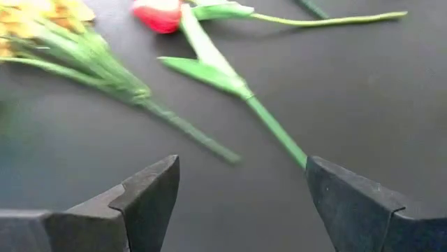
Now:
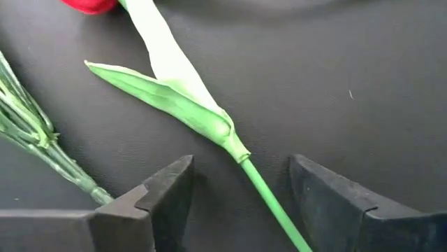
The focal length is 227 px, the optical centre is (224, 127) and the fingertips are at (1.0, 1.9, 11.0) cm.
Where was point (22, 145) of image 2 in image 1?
[128, 97]
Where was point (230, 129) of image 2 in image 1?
[243, 83]
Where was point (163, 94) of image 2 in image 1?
[204, 71]
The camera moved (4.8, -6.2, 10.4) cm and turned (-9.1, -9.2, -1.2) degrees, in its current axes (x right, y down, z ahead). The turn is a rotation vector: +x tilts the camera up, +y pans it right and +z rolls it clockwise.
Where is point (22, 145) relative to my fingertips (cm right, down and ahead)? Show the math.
Match in image 1: (128, 97)
Lens distortion: small
With the camera's turn undone = (128, 97) rotated by (9.1, 9.2, 1.2) degrees = (167, 60)
Parallax in x = 167 - 22 = 145 px
Pixels from centre = 167 - 224 = -57 px
Depth = (focal length * move right - pixels from centre * move ahead) / parallax = (227 * 4.8 - (-57) * 10.4) / 145 = (1089.6 - (-592.8)) / 145 = 1682.4 / 145 = 11.6 cm
Right of the camera ≈ -10.5 cm
Down from the camera ≈ 0.9 cm
Offset = (right, down, depth) - fingertips = (-10.5, 0.9, 11.6) - (1.0, 1.9, 11.0) = (-11.5, -1.0, 0.6) cm
Between the fingers? no
